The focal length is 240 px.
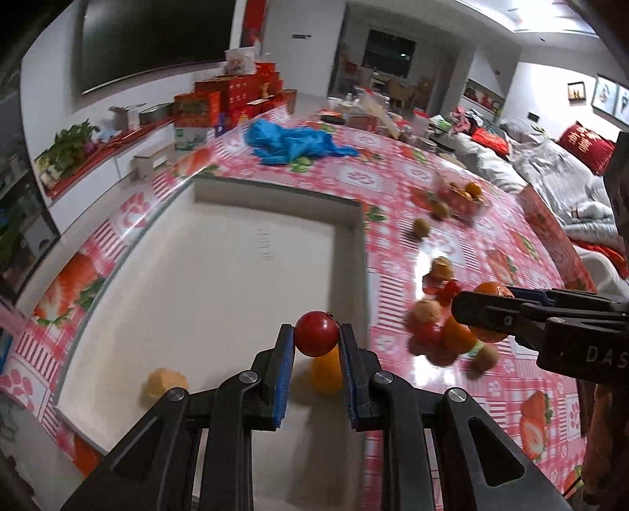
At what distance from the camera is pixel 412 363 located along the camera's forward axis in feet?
0.605

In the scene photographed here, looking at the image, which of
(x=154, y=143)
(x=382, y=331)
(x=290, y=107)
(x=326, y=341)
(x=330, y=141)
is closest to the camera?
(x=326, y=341)

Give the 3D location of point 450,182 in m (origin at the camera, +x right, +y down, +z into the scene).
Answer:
(0.262, -0.170, 0.404)

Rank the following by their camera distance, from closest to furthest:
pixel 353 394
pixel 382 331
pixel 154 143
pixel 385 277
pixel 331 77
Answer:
pixel 353 394, pixel 382 331, pixel 385 277, pixel 154 143, pixel 331 77

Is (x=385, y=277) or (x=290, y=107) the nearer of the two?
(x=385, y=277)

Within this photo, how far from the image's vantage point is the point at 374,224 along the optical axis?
30.4 cm

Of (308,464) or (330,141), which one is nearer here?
(308,464)

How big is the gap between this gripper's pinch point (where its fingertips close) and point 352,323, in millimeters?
75

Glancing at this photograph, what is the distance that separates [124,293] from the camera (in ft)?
0.543

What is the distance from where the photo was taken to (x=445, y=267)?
0.239 meters

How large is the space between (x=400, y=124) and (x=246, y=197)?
1262 mm

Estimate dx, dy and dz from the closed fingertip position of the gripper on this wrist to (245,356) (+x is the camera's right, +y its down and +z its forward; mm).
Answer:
(-52, 30, 35)

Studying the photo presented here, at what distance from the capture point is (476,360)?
0.603 ft

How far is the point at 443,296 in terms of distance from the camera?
9.46 inches

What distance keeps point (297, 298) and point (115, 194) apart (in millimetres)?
1593

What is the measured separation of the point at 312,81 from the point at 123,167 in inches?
146.04

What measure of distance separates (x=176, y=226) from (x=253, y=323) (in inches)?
5.97

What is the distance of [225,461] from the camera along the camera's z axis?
0.043 metres

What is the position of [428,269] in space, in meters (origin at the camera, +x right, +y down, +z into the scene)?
(0.132, 0.000, 0.267)

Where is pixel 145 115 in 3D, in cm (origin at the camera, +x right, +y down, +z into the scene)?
(-125.6, -112.4, 116.8)

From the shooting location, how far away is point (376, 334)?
7.85 inches

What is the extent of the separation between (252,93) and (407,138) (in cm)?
186.5

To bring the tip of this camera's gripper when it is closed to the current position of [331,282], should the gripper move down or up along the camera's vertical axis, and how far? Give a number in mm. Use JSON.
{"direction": "up", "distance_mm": 22}

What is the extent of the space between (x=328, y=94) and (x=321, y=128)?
4.310 m

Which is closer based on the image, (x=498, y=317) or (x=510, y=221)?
(x=498, y=317)

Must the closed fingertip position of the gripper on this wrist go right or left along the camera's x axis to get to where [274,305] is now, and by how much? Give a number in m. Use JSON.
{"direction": "left", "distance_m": 0.035}

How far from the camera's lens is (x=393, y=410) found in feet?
0.204
